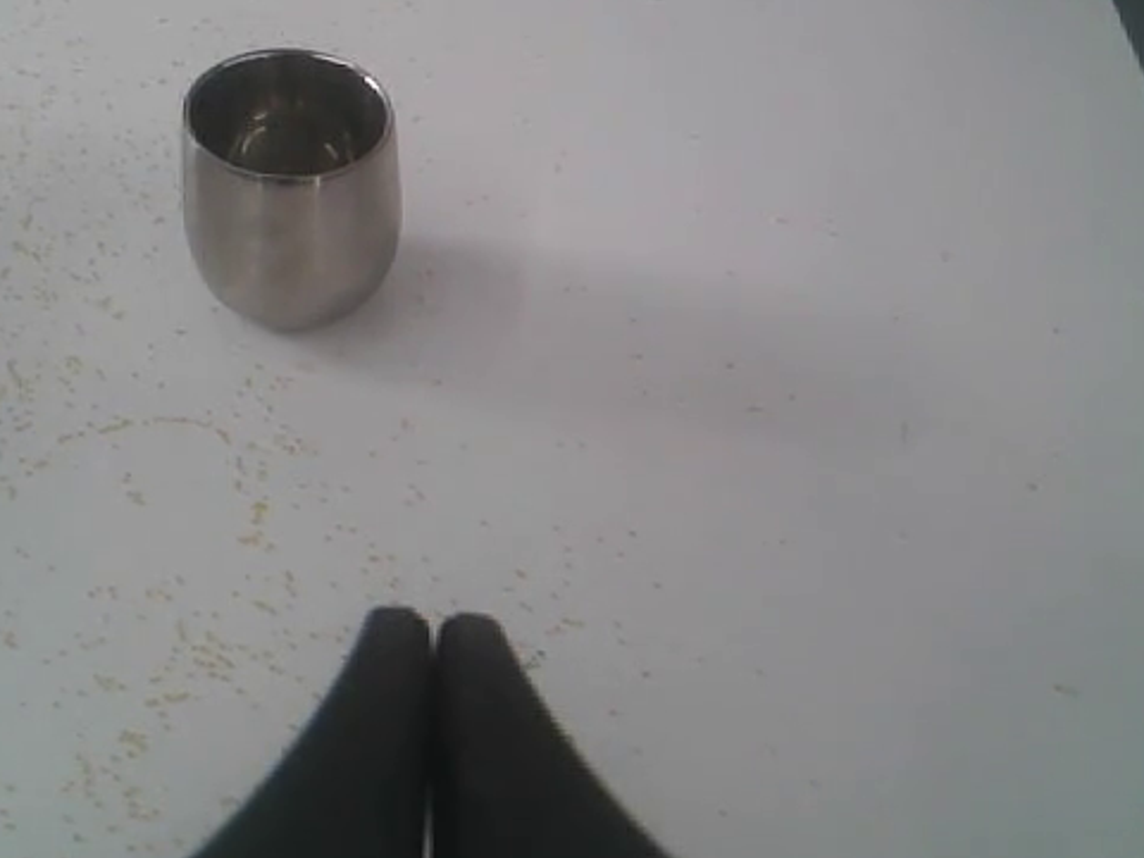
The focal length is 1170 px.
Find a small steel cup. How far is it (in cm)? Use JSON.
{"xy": [289, 151], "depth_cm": 40.7}
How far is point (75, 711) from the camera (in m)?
0.322
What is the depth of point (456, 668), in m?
0.103
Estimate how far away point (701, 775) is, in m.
0.320
